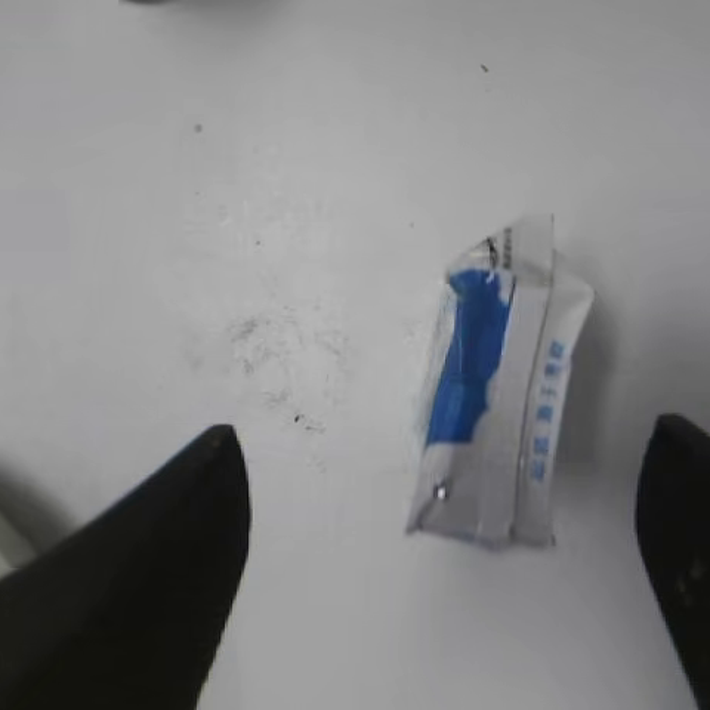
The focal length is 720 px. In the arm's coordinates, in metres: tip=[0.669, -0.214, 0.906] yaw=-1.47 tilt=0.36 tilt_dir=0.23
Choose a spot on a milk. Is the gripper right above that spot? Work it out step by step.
Milk: at (494, 391)
Going straight down, the gripper lands at: (452, 425)
Offset right in the image ≈ 0.010 m
Offset up in the image ≈ 0.007 m
Image right, in the arm's axes = (cos(yaw), sin(yaw)) = (cos(-1.47), sin(-1.47)) = (0.101, -0.995)
Image up, in the arm's axes = (-sin(yaw), cos(yaw)) = (0.995, 0.101)
Move = offset right × image right + offset up × image up = 0.010 × (0.101, -0.995) + 0.007 × (0.995, 0.101) = (0.008, -0.009) m
New position = tip + move = (0.669, -0.214) + (0.008, -0.009) = (0.677, -0.223) m
Length of the move = √(0.008² + (-0.009)²) = 0.012 m
Lined up (within 0.02 m)? 0.012 < 0.02, so yes
